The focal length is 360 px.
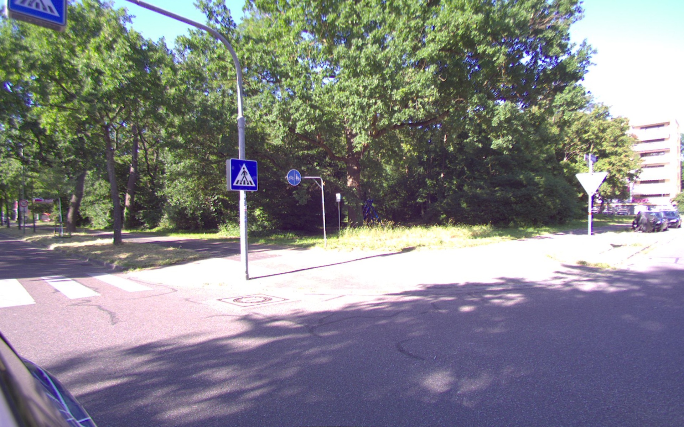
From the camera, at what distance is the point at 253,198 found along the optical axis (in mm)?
21204

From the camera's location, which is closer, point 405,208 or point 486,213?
point 486,213

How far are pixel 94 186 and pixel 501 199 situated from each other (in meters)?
37.6

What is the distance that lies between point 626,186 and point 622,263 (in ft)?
107

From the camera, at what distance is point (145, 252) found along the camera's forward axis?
46.7 feet

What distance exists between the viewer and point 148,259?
12413mm

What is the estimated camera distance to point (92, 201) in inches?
1567

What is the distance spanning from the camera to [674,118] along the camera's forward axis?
70566 mm

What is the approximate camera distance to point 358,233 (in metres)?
19.3

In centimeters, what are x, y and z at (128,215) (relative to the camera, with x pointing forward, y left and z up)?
(3506, 2057, -33)

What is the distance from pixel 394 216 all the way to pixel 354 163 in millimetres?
20204

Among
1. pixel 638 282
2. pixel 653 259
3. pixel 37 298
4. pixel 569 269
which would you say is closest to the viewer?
pixel 37 298

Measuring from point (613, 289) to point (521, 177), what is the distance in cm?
2203

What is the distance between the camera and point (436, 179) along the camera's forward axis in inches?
1477

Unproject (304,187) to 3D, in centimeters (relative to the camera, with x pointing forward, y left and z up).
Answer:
(1972, 177, 135)

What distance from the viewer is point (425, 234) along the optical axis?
18.7 metres

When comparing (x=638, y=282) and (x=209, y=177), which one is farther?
(x=209, y=177)

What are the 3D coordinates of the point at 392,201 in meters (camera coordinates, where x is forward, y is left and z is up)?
(42.56, -6.70, 1.25)

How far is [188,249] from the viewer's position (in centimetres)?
1634

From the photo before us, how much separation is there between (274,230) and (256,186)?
13.6 meters

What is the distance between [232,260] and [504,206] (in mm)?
21760

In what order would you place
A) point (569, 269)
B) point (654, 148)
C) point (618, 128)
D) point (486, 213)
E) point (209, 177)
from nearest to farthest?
point (569, 269), point (209, 177), point (486, 213), point (618, 128), point (654, 148)

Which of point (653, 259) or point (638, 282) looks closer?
point (638, 282)
